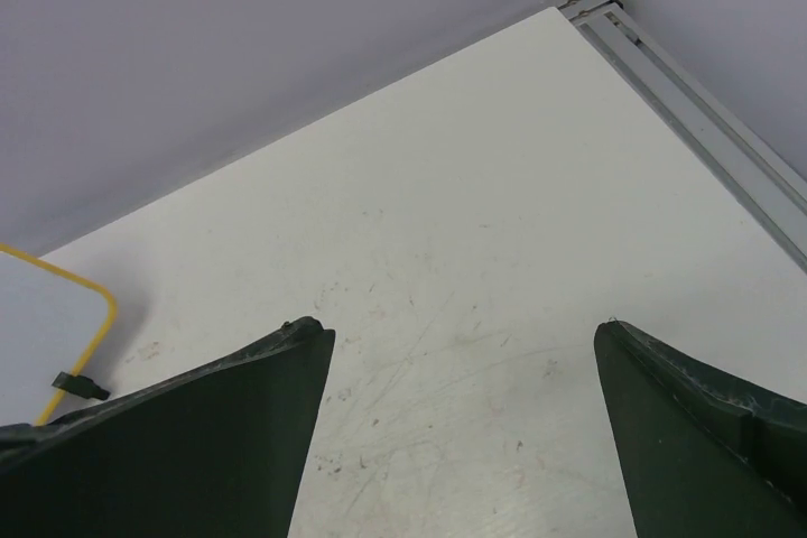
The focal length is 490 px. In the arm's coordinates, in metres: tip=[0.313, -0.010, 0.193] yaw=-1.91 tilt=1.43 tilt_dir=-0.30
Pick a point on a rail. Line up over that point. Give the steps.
Rail: at (773, 202)
Where the gripper would land: (552, 450)
Offset right in the picture ≈ 0.179 m
Offset up in the picture ≈ 0.166 m
Picture right, in the arm's axes = (cos(yaw), sin(yaw)) = (cos(-1.91), sin(-1.91)) = (-0.333, -0.943)
Picture up, in the arm's axes = (-sin(yaw), cos(yaw)) = (0.943, -0.333)
Move = offset right × picture right + offset up × picture up = 0.179 × (-0.333, -0.943) + 0.166 × (0.943, -0.333) = (0.097, -0.224) m
New position = tip + move = (0.313, -0.010) + (0.097, -0.224) = (0.410, -0.234) m
Distance to move = √(0.097² + (-0.224)²) = 0.244 m
Lined up already (within 0.02 m)? 0.244 ≥ 0.02, so no
